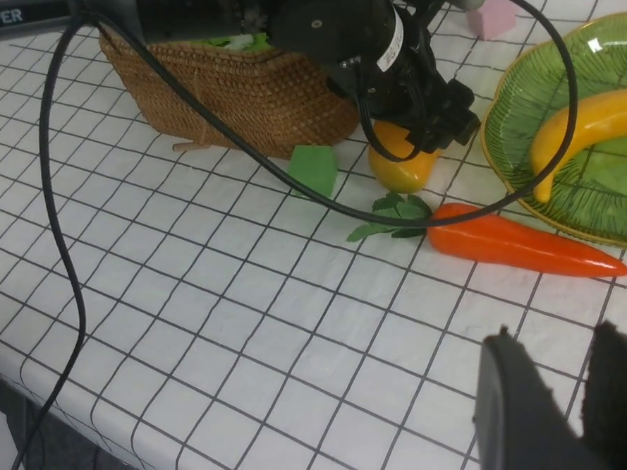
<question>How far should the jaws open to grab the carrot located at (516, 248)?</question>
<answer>My estimate is 3.2 centimeters.</answer>
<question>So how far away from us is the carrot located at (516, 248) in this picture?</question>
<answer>Around 48.2 centimeters.</answer>
